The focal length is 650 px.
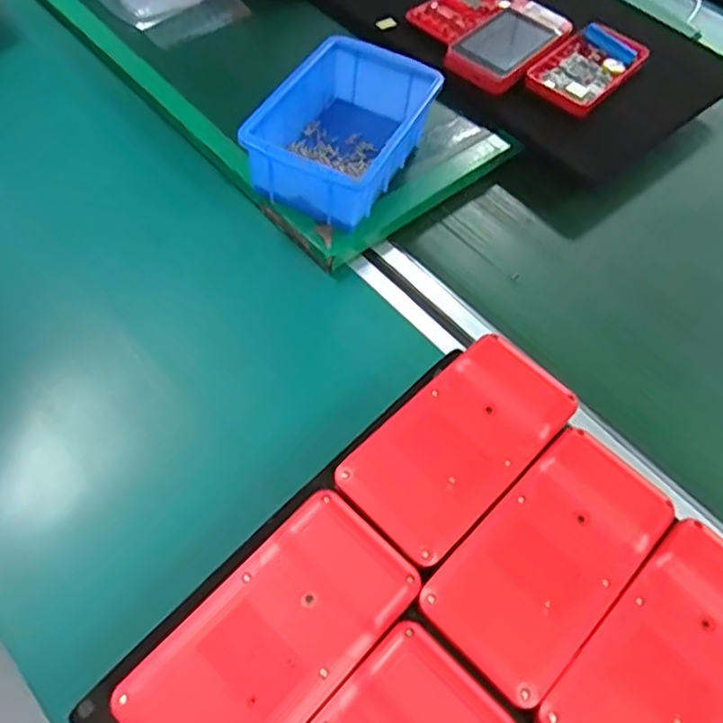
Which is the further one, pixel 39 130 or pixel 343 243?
pixel 39 130

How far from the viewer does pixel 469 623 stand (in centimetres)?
27.1

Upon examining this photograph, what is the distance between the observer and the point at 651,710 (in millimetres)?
258

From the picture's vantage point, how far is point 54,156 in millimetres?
684

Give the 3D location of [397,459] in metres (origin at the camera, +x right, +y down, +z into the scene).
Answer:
(0.017, 0.046, 0.306)

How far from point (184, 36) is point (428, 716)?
57.9 centimetres

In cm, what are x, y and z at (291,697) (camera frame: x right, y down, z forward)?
(-2.7, 13.0, 25.2)

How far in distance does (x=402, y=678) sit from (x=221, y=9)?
591 mm

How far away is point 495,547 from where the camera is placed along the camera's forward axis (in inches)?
11.35

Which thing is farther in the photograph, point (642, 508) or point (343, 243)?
point (343, 243)

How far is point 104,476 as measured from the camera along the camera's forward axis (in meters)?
1.056

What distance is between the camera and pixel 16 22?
59.2cm

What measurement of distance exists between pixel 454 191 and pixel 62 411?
722 mm

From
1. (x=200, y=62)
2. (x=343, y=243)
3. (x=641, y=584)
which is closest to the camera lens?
(x=641, y=584)

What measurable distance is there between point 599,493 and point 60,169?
25.63 inches

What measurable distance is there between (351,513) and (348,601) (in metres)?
0.037

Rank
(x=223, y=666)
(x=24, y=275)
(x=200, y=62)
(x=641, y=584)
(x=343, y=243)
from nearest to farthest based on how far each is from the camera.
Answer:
(x=223, y=666) → (x=641, y=584) → (x=343, y=243) → (x=200, y=62) → (x=24, y=275)

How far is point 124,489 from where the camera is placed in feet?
3.552

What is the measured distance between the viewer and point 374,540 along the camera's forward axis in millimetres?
283

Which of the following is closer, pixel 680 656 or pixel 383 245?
pixel 680 656

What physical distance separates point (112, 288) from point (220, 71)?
372mm

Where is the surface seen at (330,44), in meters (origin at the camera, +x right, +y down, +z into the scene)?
(-0.024, -0.245, 0.502)

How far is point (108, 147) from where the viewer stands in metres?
0.715
